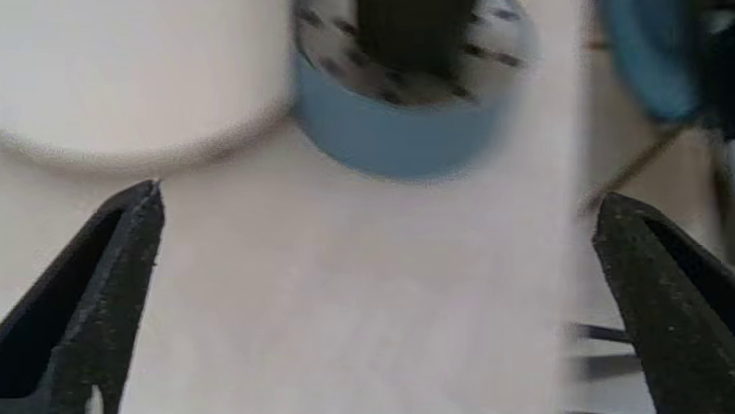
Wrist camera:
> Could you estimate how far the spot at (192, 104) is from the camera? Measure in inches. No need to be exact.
about 12 inches
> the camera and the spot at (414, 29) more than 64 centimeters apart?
no
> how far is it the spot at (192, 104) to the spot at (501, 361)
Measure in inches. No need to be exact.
about 7 inches
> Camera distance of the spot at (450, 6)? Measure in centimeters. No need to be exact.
about 30 centimeters
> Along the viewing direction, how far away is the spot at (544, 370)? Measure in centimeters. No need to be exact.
about 30 centimeters
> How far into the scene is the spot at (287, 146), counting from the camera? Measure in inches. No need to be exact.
about 14 inches
